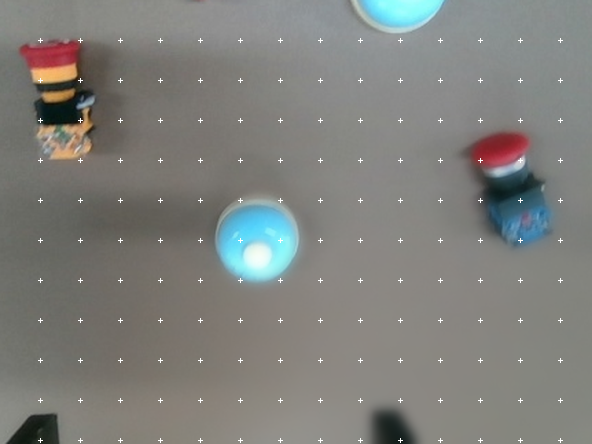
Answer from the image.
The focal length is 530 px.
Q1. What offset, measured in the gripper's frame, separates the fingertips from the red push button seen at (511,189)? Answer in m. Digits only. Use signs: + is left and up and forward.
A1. [-0.198, 0.062, 0.217]

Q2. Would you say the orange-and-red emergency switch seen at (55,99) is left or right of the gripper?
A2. left

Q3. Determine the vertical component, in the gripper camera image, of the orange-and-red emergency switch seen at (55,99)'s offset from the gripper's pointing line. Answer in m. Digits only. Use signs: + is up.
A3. 0.122

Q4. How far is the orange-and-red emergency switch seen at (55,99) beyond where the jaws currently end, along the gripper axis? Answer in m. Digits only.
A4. 0.208

